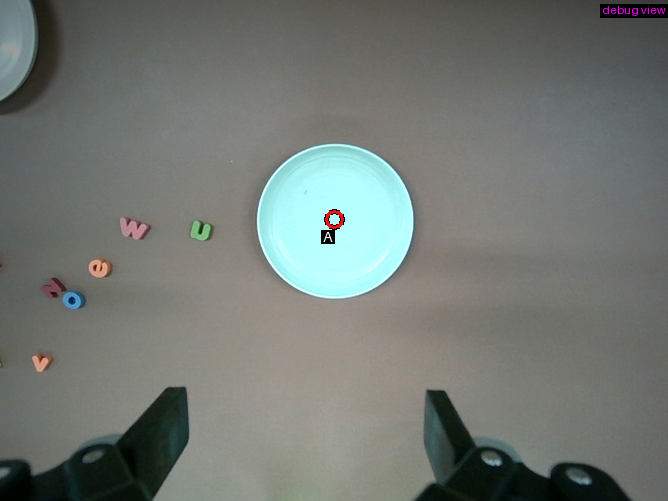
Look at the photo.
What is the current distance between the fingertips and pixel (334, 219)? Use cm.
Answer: 38.5 cm
